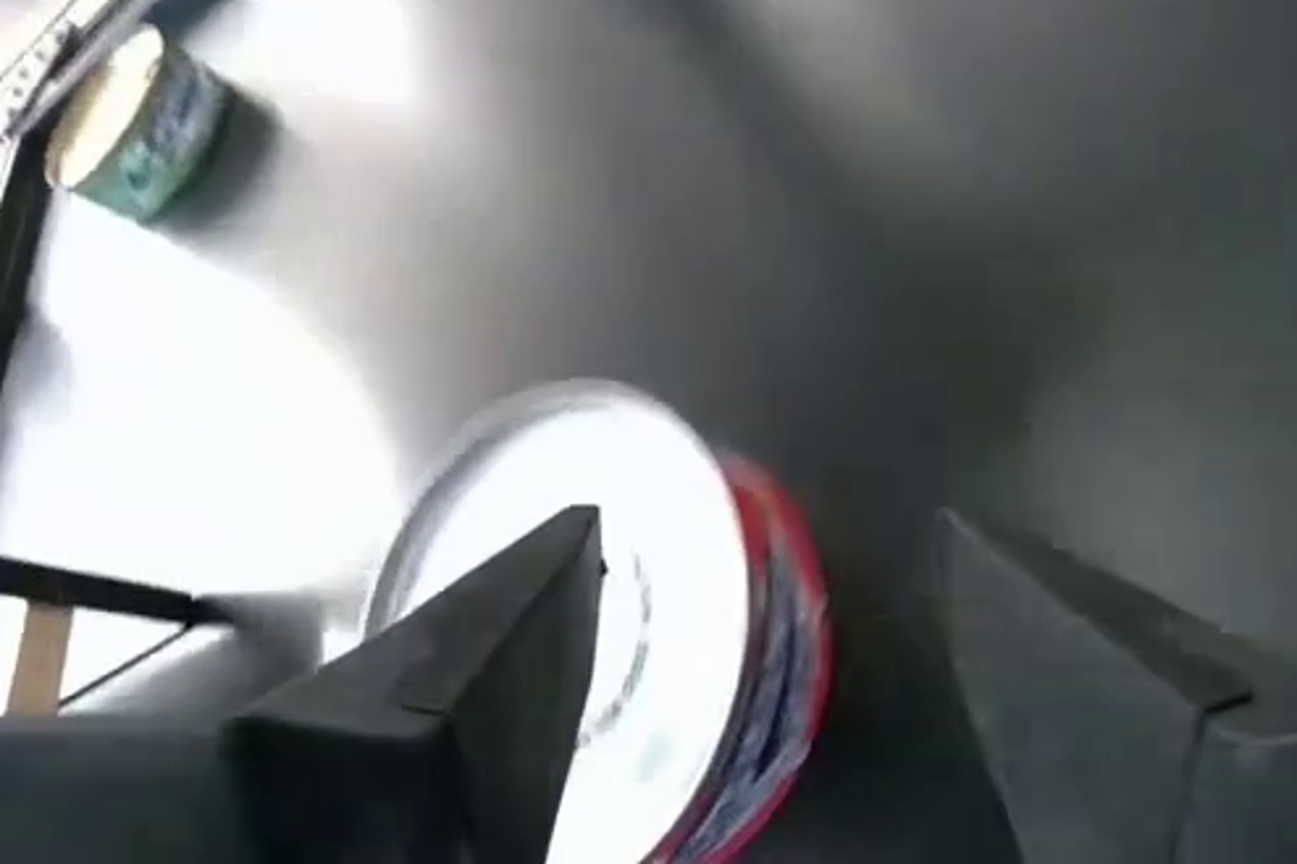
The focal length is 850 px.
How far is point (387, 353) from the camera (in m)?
0.26
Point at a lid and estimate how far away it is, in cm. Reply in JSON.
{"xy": [576, 442], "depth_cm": 14.1}
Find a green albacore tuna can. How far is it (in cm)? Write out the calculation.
Pixel: (145, 114)
Edge pixels: (87, 196), (191, 58)
Size in the image = sqrt((191 - 87)**2 + (196 - 58)**2) = 173 px
Real size ~ 7.9 cm
Distance = focal length * real size / size in the image = 850 * 7.9 / 173 = 38.8 cm
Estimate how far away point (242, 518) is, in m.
0.26
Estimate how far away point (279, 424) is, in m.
0.27
